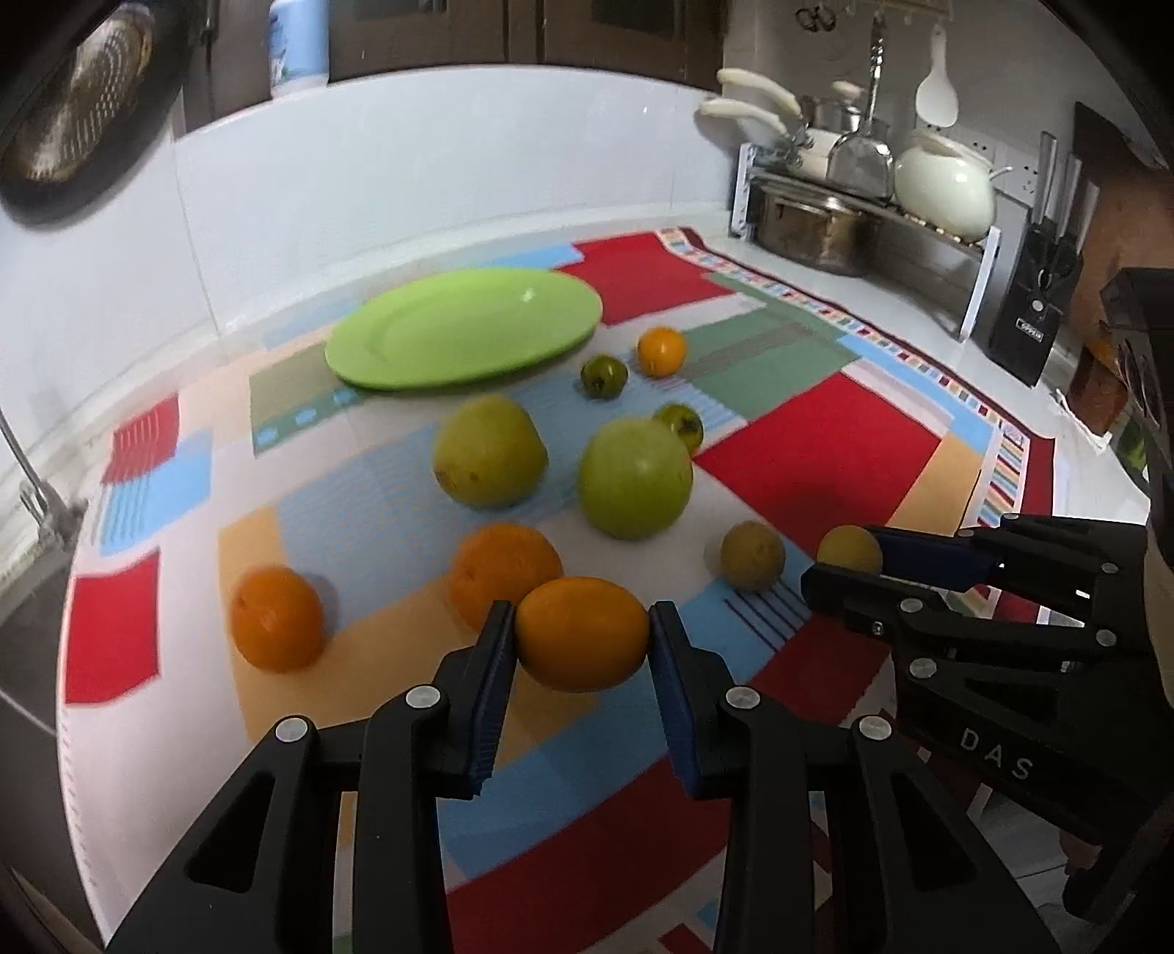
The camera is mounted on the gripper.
Pulling a blind down over this picture from the top, which disappears first: the large orange at (275, 617) or the large yellow-green fruit at (486, 452)?
The large yellow-green fruit
Someone faces the lens and wants the large orange at (275, 617). Starting from the large yellow-green fruit at (486, 452), which way should they reach, their right or left?
Right
Consider two statements: the large yellow-green fruit at (486, 452) is to the right of the large orange at (275, 617), and the large yellow-green fruit at (486, 452) is to the left of the large orange at (275, 617). Which statement holds, the first claim or the second claim?
The first claim
